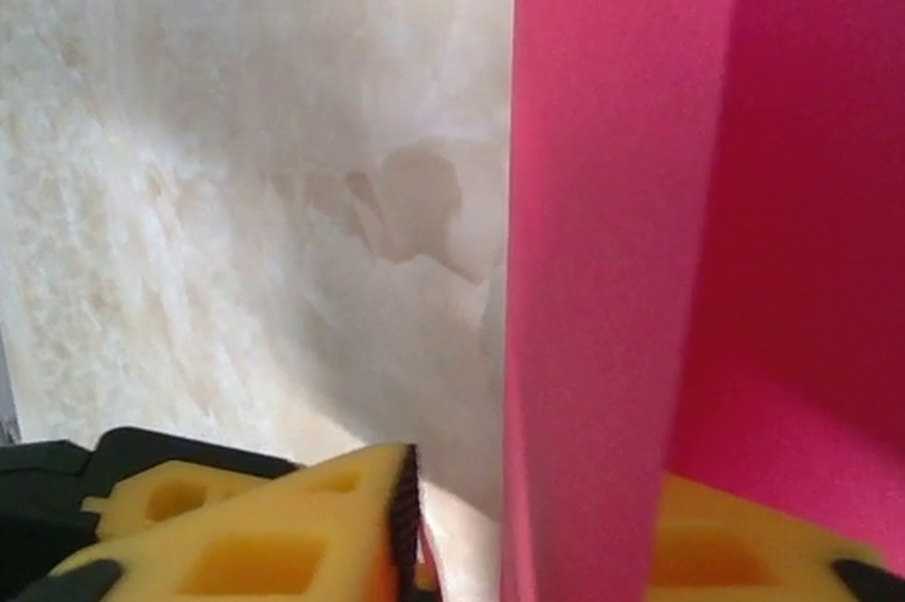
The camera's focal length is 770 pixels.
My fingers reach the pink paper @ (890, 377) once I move 50 mm to the right, 12 mm up and 4 mm forward.
